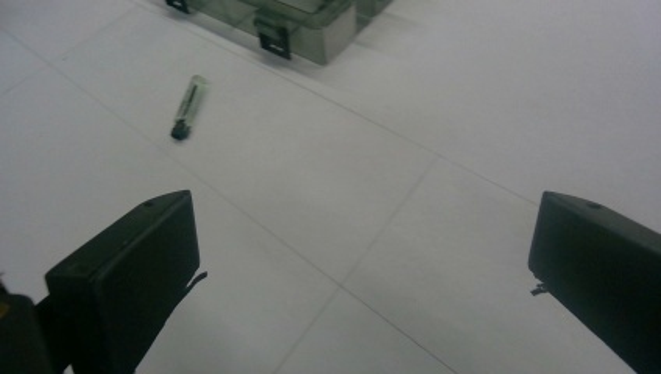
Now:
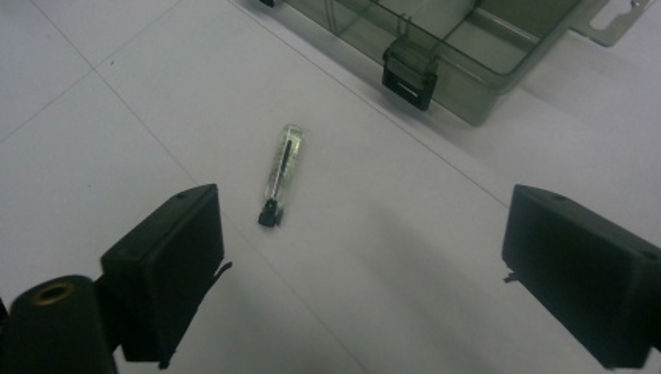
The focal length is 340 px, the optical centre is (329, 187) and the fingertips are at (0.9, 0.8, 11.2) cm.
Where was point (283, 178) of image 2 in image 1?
[190, 108]
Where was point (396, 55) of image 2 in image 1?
[260, 20]
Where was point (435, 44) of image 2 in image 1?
[278, 6]
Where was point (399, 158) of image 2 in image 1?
[273, 89]
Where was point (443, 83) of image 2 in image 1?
[295, 38]
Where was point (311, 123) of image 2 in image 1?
[213, 79]
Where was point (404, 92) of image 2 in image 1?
[275, 50]
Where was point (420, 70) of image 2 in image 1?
[273, 25]
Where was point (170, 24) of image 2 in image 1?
[112, 32]
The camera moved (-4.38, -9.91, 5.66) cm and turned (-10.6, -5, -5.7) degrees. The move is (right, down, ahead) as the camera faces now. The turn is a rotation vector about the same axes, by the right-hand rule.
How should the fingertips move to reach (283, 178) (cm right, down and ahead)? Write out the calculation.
Match in image 1: (190, 108)
Lens distortion: small
With the camera's turn undone = (190, 108) rotated by (10.6, 5, 5.7) degrees = (228, 29)
Parallax in y = 29 − 178 = -149 px
Pixels from centre = 29 − 187 = -158 px
Depth = (focal length × move down − pixels from centre × move ahead) ÷ parallax = (340 × (-9.91) − (-158) × 5.66) ÷ (-149) = (-3369.4 − (-894.28)) ÷ (-149) = -2475.12 ÷ (-149) = 16.6 cm
Right of the camera = (x − centre x) × depth ÷ focal length = (283 − 329) × 16.6 ÷ 340 = -2.2 cm
Down from the camera = (y − centre y) × depth ÷ focal length = (178 − 187) × 16.6 ÷ 340 = -0.4 cm
Offset = (right, down, depth) − fingertips = (-2.2, -0.4, 16.6) − (0.9, 0.8, 11.2) = (-3.1, -1.2, 5.4) cm
Would closing now pinch that exact spot? no
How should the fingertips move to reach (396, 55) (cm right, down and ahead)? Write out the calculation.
Match in image 1: (260, 20)
Lens distortion: small
With the camera's turn undone = (260, 20) rotated by (10.6, 5, 5.7) degrees = (306, -70)
Parallax in y = -70 − 55 = -125 px
Pixels from centre = -70 − 187 = -257 px
Depth = (focal length × move down − pixels from centre × move ahead) ÷ parallax = (340 × (-9.91) − (-257) × 5.66) ÷ (-125) = (-3369.4 − (-1454.62)) ÷ (-125) = -1914.78 ÷ (-125) = 15.3 cm
Right of the camera = (x − centre x) × depth ÷ focal length = (396 − 329) × 15.3 ÷ 340 = 3.0 cm
Down from the camera = (y − centre y) × depth ÷ focal length = (55 − 187) × 15.3 ÷ 340 = -5.9 cm
Offset = (right, down, depth) − fingertips = (3.0, -5.9, 15.3) − (0.9, 0.8, 11.2) = (2.1, -6.7, 4.1) cm
Would closing now pinch that exact spot? no
